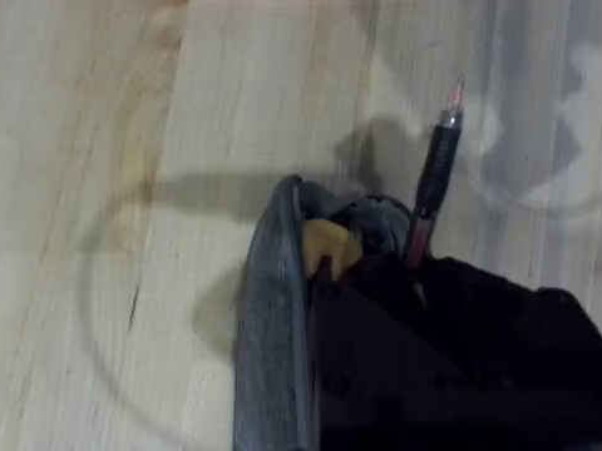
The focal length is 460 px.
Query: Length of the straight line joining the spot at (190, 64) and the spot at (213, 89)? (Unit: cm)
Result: 2.5cm.
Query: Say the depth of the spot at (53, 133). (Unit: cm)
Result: 31.5cm.
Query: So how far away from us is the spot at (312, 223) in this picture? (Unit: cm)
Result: 26.1cm.
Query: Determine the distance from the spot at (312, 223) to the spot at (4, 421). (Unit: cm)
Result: 23.9cm.
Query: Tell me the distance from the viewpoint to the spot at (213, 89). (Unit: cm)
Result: 32.5cm.
